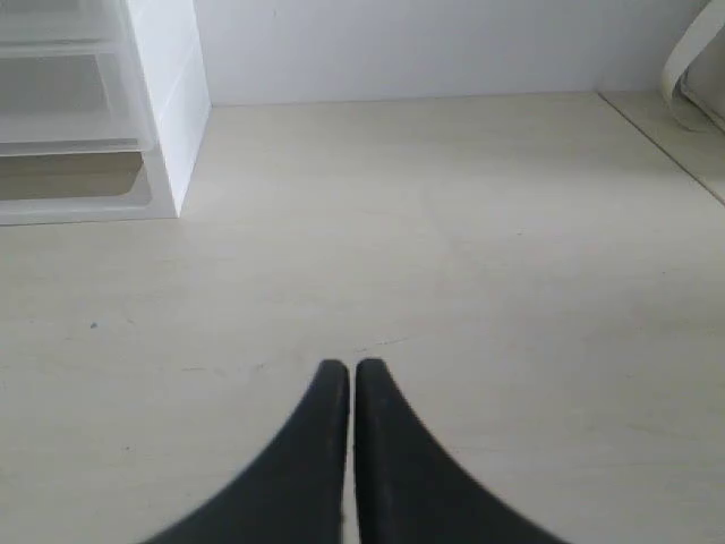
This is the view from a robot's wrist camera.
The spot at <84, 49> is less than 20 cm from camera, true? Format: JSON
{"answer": false}

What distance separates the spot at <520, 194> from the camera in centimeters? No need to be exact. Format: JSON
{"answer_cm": 43}

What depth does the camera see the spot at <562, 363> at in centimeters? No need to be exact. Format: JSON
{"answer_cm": 29}

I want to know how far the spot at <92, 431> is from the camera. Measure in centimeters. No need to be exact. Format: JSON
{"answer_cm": 26}

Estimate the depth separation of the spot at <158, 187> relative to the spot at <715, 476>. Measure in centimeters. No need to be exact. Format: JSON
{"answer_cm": 17}

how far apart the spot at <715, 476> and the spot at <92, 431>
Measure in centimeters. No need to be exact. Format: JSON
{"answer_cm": 27}

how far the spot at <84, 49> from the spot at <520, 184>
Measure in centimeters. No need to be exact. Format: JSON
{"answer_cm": 32}

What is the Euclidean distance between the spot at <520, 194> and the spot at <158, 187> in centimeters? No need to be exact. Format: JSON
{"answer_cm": 27}

